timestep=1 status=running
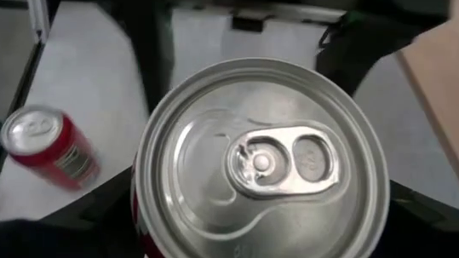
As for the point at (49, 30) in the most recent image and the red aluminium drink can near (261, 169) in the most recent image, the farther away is the point at (49, 30) in the most recent image.
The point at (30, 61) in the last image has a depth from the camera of 44.1 centimeters.
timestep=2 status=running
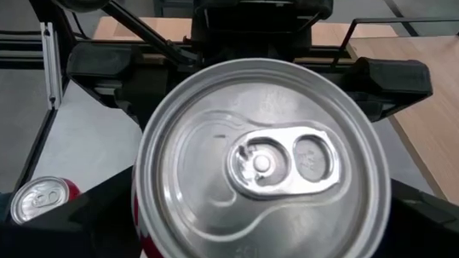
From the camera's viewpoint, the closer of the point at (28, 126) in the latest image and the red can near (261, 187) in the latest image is the red can near (261, 187) in the latest image.
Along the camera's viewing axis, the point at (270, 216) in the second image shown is 6.2 centimeters out.
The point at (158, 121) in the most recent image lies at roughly 6.7 centimeters from the camera.
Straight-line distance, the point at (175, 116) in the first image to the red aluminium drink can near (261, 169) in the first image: 2.4 centimeters.
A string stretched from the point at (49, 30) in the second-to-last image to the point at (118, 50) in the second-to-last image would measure 13.2 centimeters.
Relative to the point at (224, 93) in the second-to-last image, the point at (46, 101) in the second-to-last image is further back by 34.1 centimeters.
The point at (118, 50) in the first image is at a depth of 47.4 centimeters.
